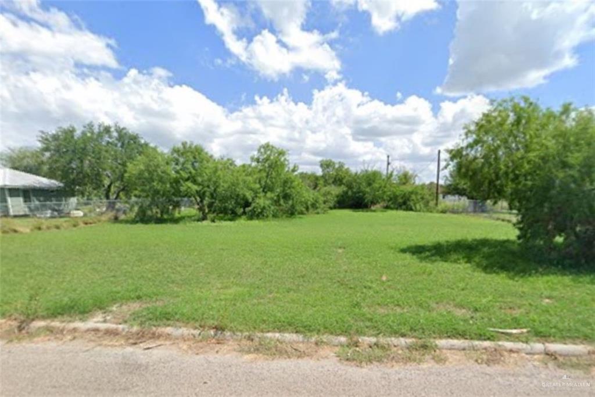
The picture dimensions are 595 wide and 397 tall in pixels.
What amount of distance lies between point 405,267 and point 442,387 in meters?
4.65

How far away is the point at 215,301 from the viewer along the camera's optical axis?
4.80 m

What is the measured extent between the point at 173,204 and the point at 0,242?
11.1 m

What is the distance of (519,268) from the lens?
6.98 m

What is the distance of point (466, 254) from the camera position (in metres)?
8.61

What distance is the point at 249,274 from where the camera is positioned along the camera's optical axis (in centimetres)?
665

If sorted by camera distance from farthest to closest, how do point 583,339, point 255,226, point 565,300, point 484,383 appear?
point 255,226
point 565,300
point 583,339
point 484,383

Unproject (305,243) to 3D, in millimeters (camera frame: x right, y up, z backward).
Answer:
(297, -1576, -10953)

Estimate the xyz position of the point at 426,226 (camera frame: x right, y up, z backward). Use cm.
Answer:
(712, -157, -1712)

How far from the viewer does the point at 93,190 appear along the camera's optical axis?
102 feet

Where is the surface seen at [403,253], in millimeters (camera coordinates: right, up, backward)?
(3057, -1574, -8961)

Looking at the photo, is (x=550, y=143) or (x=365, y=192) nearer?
(x=550, y=143)

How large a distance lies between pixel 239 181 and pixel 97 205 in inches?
447

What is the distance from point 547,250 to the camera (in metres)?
7.58

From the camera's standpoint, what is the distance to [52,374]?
3.01m

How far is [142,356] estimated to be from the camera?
10.9ft

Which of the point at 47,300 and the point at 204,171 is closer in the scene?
the point at 47,300

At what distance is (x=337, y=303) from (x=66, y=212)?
27.5 m

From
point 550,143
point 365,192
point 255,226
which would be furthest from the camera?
point 365,192

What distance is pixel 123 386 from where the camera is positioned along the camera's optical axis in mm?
2812

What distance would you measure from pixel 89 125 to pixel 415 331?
35.6m

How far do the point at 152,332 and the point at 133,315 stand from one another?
691mm

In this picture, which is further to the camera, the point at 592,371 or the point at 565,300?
the point at 565,300
